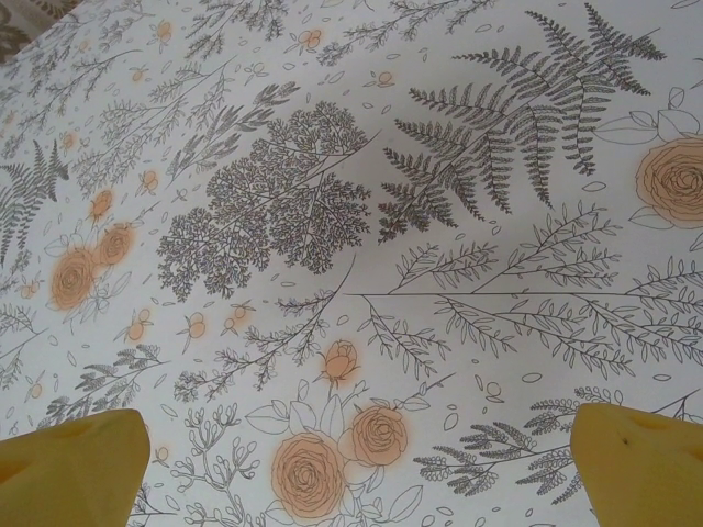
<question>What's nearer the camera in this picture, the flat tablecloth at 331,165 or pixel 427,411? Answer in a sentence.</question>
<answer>Comparing the flat tablecloth at 331,165 with pixel 427,411, the nearer to the camera is pixel 427,411.</answer>
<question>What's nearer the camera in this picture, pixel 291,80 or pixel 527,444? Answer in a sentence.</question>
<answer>Comparing pixel 291,80 with pixel 527,444, the nearer to the camera is pixel 527,444.</answer>
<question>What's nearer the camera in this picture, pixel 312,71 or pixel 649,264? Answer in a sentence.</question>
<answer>Comparing pixel 312,71 with pixel 649,264, the nearer to the camera is pixel 649,264.</answer>
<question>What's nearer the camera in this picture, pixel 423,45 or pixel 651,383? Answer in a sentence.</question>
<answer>Comparing pixel 423,45 with pixel 651,383, the nearer to the camera is pixel 651,383.</answer>
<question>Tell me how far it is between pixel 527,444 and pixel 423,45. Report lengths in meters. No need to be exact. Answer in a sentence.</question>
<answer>Pixel 423,45 lies at a distance from pixel 527,444 of about 0.21 metres.</answer>
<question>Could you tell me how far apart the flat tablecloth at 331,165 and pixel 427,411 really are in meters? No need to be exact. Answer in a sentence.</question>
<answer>Between the flat tablecloth at 331,165 and pixel 427,411, the distance is 0.14 metres.</answer>
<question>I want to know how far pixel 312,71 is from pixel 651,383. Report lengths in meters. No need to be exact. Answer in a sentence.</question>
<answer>Measured point to point, pixel 312,71 and pixel 651,383 are 0.24 metres apart.</answer>
